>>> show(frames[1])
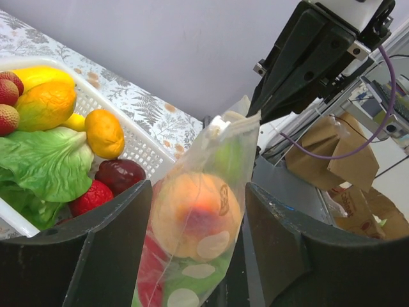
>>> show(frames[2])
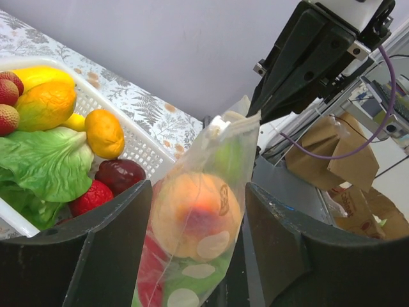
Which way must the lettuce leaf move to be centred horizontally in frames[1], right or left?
right
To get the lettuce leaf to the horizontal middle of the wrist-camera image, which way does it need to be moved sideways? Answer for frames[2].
right
